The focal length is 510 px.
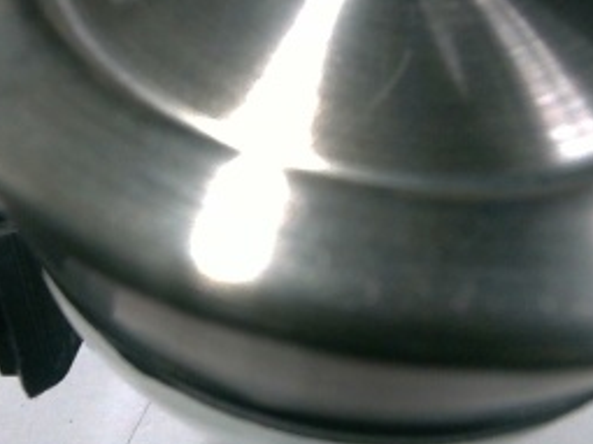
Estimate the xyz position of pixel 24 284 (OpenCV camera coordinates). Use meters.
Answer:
(-0.042, 0.010, 0.078)

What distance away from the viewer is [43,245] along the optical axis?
81mm

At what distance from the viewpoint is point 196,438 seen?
0.172 metres

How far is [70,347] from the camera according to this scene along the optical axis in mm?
87

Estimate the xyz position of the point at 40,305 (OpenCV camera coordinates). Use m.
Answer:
(-0.041, 0.013, 0.081)

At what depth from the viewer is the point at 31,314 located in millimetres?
80

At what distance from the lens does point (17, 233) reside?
0.252 ft

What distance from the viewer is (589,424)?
0.180 m

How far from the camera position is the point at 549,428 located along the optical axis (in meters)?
0.179

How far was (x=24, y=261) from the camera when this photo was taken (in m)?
0.077

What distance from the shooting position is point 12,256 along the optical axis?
0.075m
